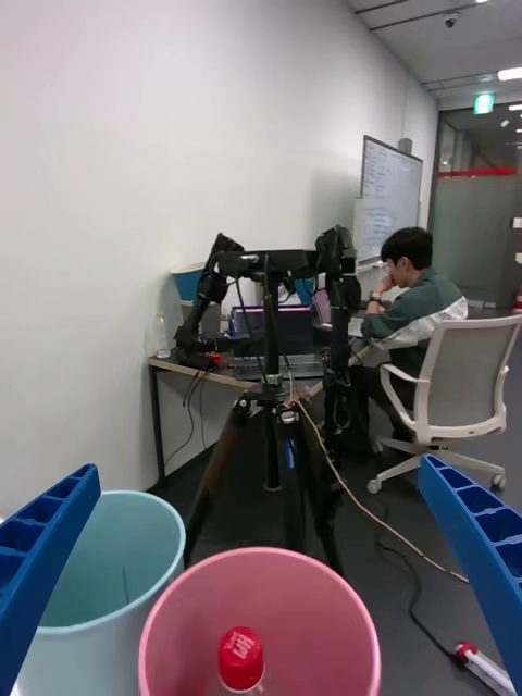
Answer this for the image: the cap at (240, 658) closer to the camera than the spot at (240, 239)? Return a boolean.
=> True
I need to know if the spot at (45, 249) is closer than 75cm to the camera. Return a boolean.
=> False
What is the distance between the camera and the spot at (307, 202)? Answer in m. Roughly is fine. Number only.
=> 3.02
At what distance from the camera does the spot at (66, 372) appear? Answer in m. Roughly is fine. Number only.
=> 1.59
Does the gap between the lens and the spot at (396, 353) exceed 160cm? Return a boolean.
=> True
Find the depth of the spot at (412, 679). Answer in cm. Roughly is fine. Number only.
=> 126
